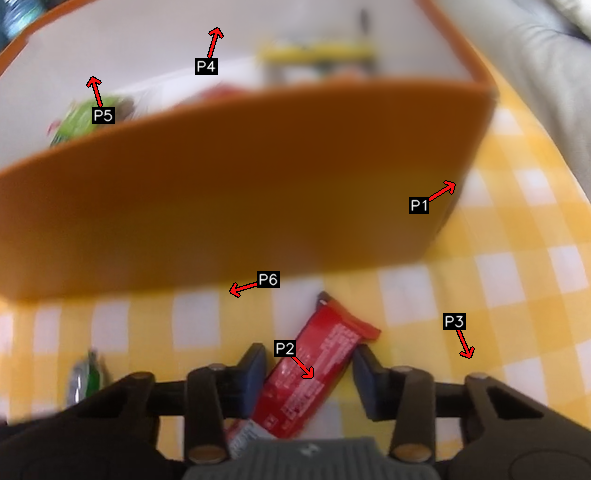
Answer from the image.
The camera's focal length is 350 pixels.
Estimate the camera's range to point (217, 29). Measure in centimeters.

24.8

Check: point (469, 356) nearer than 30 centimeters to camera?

yep

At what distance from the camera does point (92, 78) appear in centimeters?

26.2

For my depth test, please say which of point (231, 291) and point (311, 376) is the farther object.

point (231, 291)

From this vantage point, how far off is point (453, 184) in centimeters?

11.1

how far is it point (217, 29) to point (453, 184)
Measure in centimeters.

23.9

